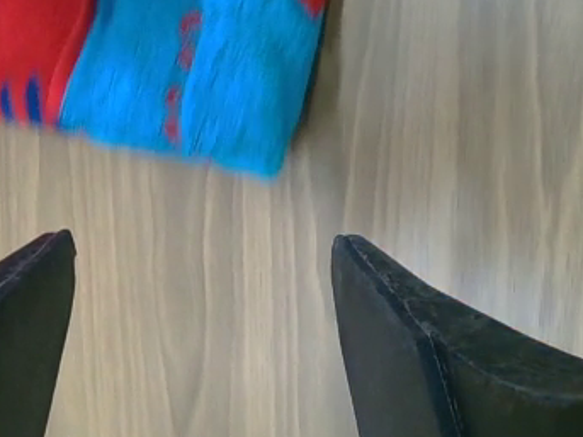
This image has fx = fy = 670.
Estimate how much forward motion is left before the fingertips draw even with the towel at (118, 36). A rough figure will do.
Roughly 0.12 meters ahead of the tips.

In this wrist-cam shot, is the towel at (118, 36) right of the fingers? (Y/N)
N

